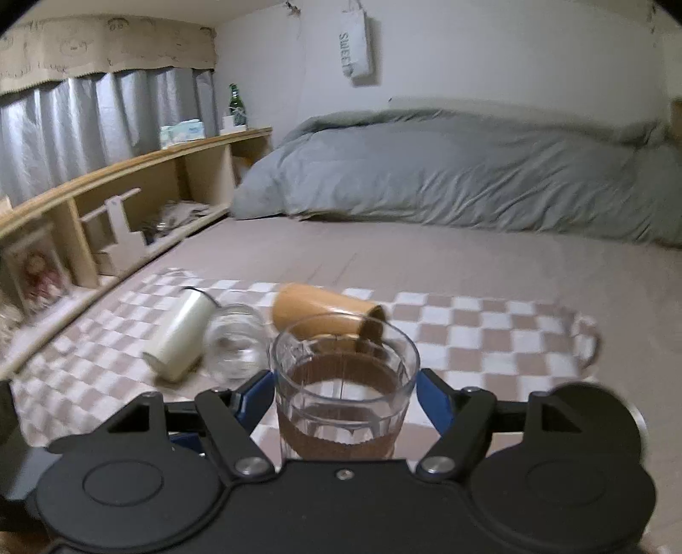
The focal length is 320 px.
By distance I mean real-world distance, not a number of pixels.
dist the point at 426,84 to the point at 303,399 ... 1.363 m
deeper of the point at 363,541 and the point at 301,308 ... The point at 301,308
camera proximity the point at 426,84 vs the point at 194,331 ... The point at 194,331
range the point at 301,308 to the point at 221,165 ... 1.050 m
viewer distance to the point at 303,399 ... 0.110 m
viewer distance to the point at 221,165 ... 1.124 m
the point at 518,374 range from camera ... 0.299 m
